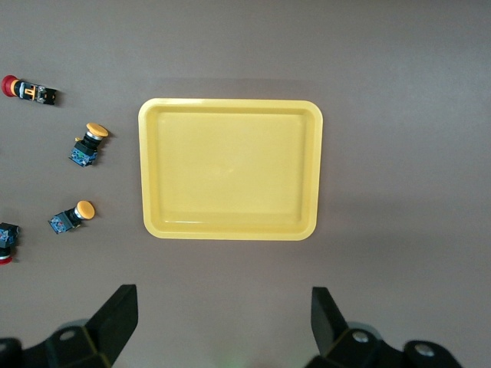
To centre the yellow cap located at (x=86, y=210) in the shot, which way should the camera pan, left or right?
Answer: left
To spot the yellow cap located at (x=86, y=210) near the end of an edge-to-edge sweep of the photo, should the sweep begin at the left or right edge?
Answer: right
